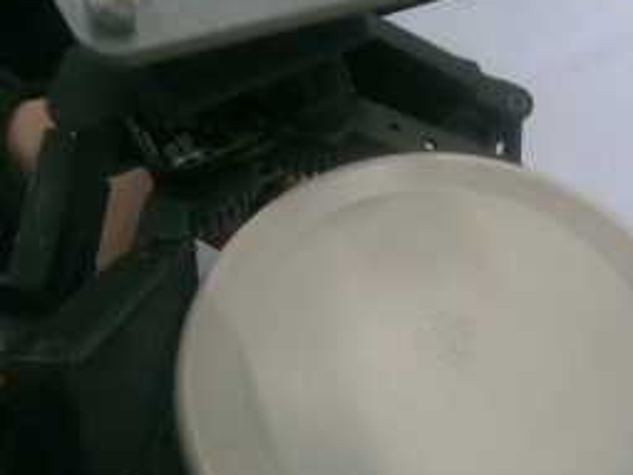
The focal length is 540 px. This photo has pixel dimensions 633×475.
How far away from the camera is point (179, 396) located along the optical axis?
74mm

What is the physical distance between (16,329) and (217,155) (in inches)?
1.96

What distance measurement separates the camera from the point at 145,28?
7.3 cm

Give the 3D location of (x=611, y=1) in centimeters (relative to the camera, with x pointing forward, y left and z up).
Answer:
(43.3, -25.4, 20.4)

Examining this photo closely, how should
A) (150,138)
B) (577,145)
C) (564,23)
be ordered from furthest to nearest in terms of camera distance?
(564,23), (577,145), (150,138)

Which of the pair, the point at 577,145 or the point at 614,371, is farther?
the point at 577,145

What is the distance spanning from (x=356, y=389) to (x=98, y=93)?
8.4cm

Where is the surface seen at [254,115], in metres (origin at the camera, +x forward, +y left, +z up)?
(0.118, 0.013, 0.026)

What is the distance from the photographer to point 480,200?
0.295 ft

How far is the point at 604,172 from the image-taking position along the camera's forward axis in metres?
0.31

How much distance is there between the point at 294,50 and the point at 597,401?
74mm

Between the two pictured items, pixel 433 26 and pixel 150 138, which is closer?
pixel 150 138

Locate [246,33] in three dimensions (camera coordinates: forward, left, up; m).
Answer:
(0.079, 0.010, 0.029)

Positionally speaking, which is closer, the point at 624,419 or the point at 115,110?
the point at 624,419

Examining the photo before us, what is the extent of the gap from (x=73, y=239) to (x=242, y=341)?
54 mm

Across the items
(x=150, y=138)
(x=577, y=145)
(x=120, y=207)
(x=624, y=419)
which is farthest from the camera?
(x=577, y=145)

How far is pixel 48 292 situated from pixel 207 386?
5.0cm

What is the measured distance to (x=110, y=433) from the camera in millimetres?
68

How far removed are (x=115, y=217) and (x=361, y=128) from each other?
0.06m

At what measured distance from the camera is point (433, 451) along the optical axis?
2.72 inches

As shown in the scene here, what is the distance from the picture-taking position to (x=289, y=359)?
77 millimetres

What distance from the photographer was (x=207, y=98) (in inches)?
3.71

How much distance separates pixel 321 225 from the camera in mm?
89
